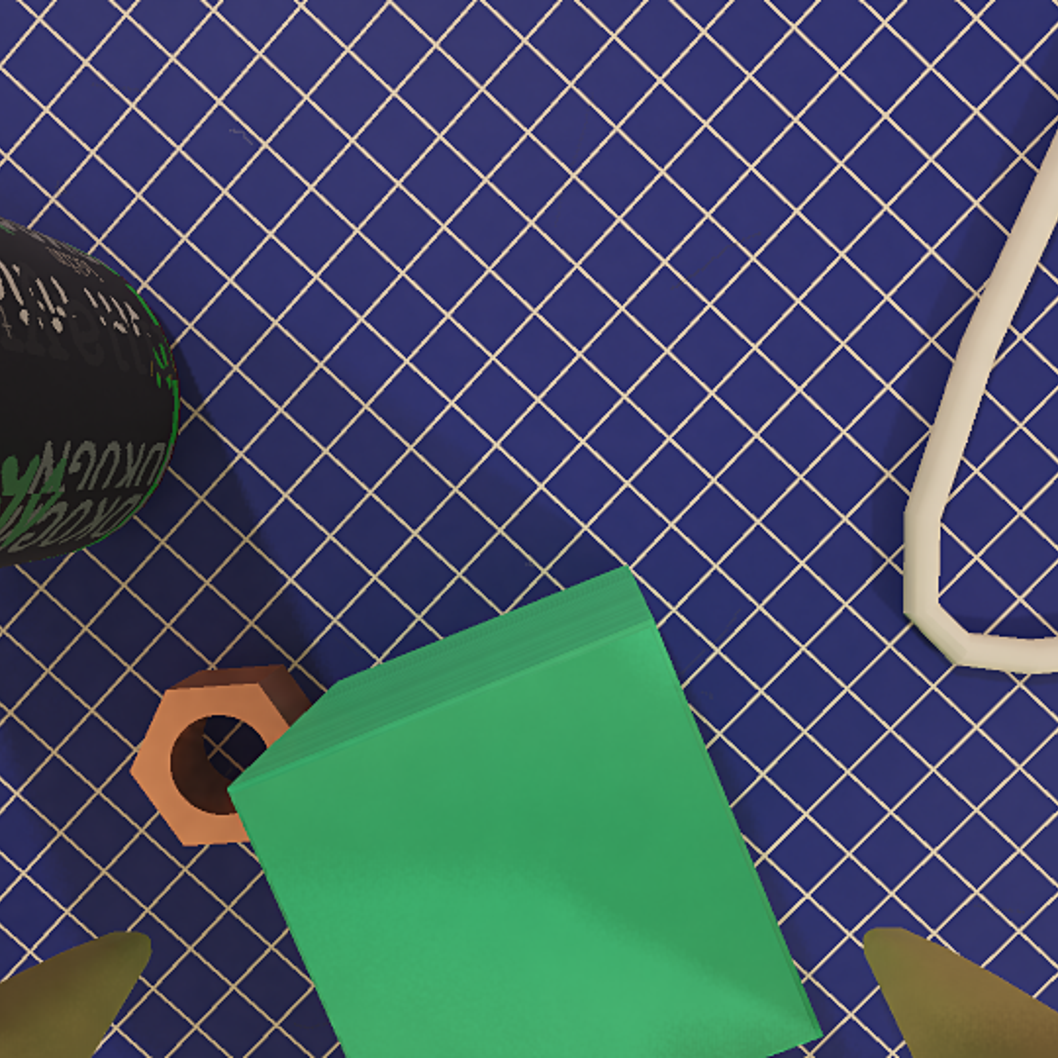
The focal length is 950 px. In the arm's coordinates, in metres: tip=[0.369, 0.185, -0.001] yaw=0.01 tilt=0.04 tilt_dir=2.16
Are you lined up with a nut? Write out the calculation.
Nut: pixel (185, 757)
Where the gripper would land: (520, 840)
Error right in the image ≈ -0.055 m
Error up in the image ≈ 0.018 m
Image right, in the arm's axes = (cos(yaw), sin(yaw)) = (cos(0.01), sin(0.01)) = (1.000, 0.010)
Image up, in the arm's axes = (-sin(yaw), cos(yaw)) = (-0.010, 1.000)
Move = error right × image right + error up × image up = -0.055 × (1.000, 0.010) + 0.018 × (-0.010, 1.000) = (-0.055, 0.017) m
Target = tip + move = (0.369, 0.185) + (-0.055, 0.017) = (0.314, 0.202) m
Length of the move = √((-0.055)² + 0.017²) = 0.058 m
Lined up (within 0.02 m)? 0.058 ≥ 0.02, so no
